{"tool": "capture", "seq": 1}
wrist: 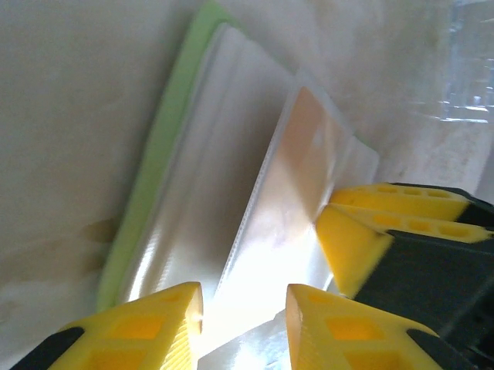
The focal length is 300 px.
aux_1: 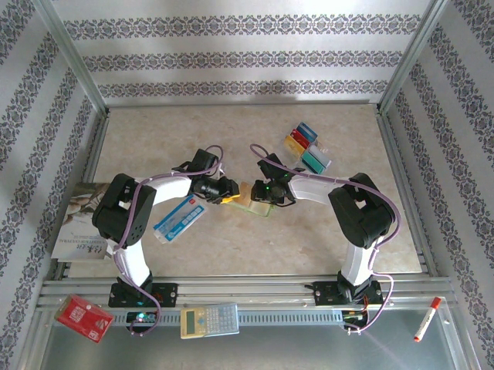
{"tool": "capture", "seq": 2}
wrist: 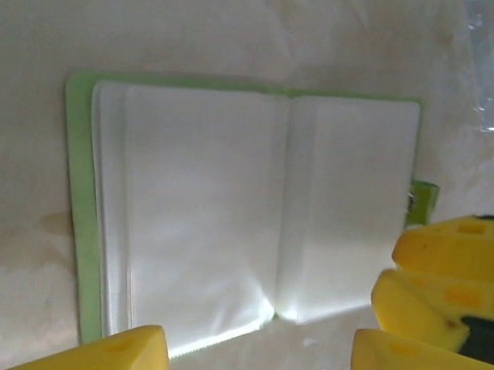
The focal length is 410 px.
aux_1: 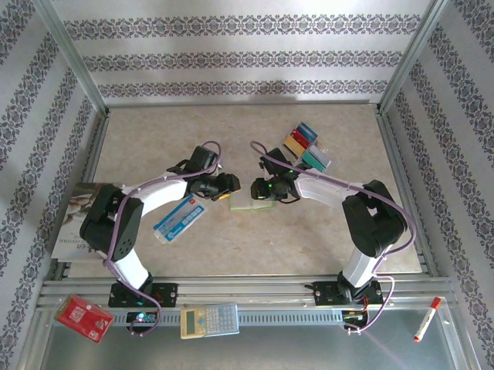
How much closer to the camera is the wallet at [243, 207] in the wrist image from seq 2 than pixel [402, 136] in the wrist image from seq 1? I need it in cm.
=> 5.7 cm
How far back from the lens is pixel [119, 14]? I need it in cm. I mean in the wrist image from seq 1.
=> 7.2 cm
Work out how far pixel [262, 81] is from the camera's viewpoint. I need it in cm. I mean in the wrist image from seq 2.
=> 15.9 cm
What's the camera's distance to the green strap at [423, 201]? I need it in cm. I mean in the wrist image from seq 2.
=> 19.6 cm
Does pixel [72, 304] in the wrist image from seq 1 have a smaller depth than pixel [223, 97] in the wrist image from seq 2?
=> Yes
